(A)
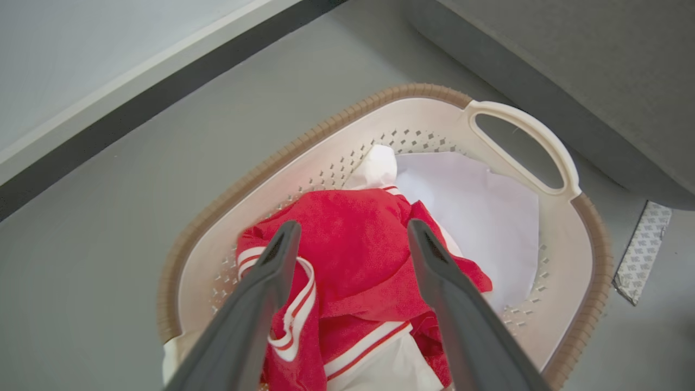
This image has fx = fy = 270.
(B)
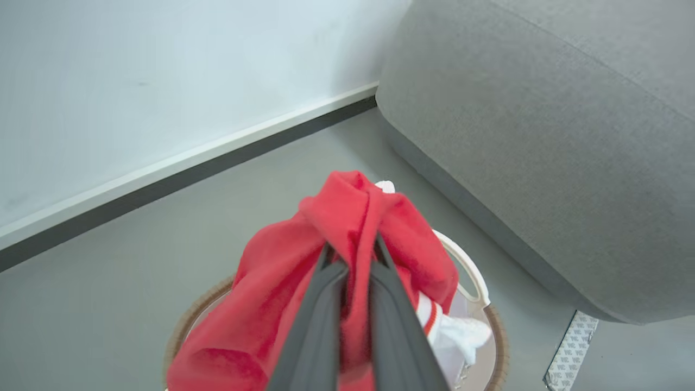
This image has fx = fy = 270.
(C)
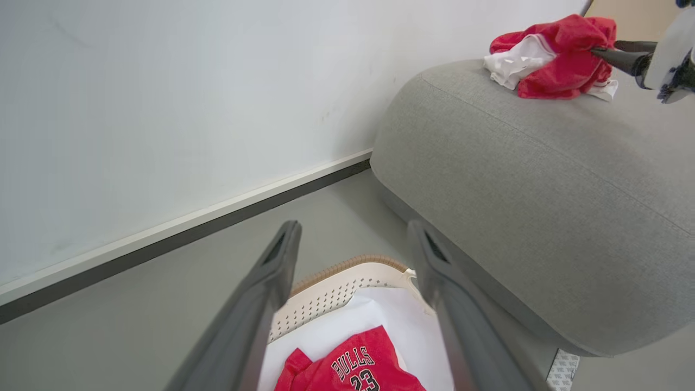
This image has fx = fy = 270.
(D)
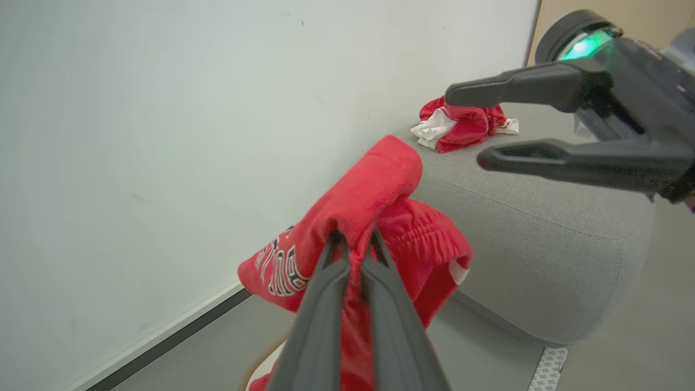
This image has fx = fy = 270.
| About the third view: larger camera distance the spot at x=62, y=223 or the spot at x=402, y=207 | the spot at x=402, y=207 |
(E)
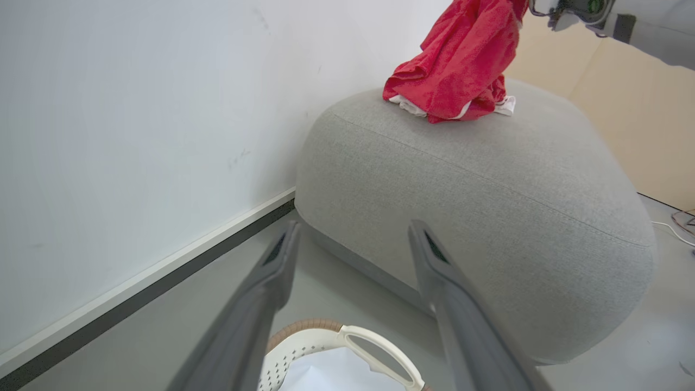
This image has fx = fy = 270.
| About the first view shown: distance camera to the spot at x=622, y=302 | 32.5 centimetres |
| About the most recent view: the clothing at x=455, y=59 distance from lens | 37.5 centimetres |
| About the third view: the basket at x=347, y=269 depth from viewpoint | 38.4 centimetres |
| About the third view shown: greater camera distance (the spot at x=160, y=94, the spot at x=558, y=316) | the spot at x=558, y=316 |
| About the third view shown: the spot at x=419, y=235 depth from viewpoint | 9.5 centimetres |
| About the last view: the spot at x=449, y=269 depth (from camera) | 7.8 centimetres |
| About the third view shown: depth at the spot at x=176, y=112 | 36.9 centimetres |
